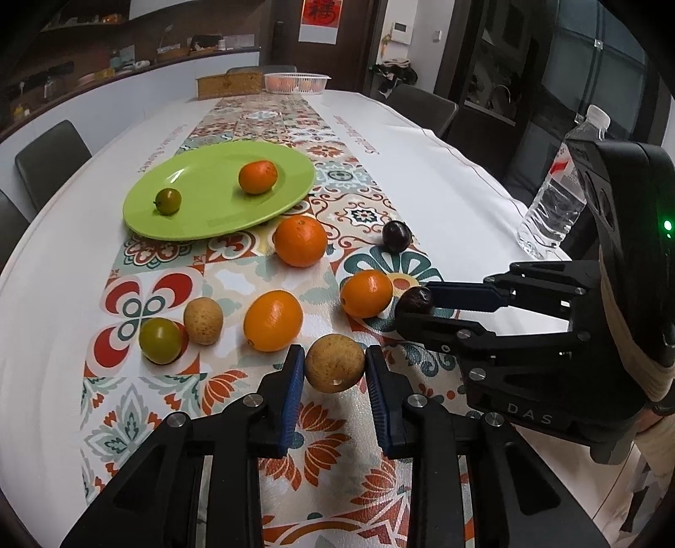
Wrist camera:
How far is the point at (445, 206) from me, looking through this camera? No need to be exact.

It's about 30 centimetres away.

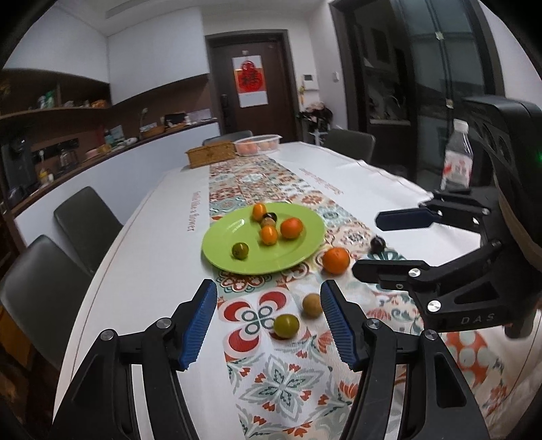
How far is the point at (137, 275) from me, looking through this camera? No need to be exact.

It's about 34 centimetres away.

